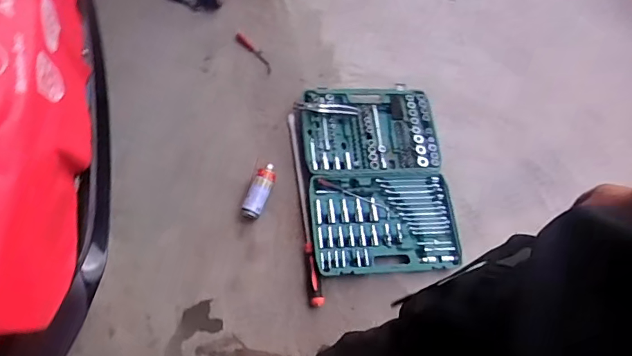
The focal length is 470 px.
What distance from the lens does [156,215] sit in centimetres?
151.2

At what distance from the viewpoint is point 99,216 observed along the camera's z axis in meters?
1.093

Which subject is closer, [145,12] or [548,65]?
[145,12]

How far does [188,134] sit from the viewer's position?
1.585 metres

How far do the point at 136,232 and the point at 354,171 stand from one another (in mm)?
734

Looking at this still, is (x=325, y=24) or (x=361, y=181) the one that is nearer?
(x=361, y=181)

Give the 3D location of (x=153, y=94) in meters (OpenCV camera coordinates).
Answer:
(-0.550, -0.282, 1.541)

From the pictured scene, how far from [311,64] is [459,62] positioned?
606 millimetres

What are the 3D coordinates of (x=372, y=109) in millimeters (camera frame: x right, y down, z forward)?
(194, -236, 1642)

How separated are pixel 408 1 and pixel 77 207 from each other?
1437 millimetres

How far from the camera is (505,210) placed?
64.80 inches

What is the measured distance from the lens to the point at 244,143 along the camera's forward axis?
1616 mm

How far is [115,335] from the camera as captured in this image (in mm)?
1371

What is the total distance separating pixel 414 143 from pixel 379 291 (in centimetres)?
52.7

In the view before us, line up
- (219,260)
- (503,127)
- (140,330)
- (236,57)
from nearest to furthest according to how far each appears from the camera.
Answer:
(140,330)
(219,260)
(236,57)
(503,127)

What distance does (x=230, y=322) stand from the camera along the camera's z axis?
1383mm

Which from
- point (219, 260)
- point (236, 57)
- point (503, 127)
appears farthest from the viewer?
point (503, 127)

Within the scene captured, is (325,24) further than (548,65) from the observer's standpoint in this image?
No

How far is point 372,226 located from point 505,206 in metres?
0.503

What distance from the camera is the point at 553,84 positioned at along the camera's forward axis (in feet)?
6.461

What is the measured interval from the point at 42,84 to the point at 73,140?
130 millimetres

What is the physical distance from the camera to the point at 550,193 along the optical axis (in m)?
1.707

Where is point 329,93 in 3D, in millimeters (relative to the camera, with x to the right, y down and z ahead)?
(45, -290, 1621)
